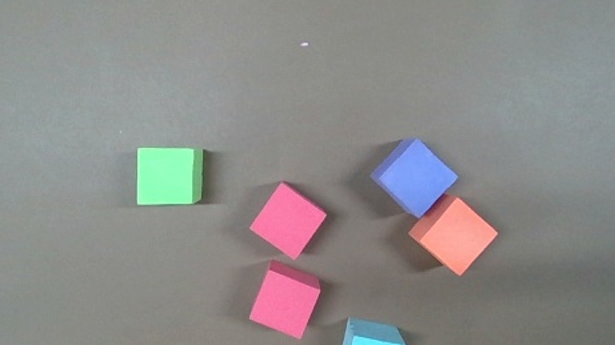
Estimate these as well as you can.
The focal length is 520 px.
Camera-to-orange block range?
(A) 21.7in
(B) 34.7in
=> A
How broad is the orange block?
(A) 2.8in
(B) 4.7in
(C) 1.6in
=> A
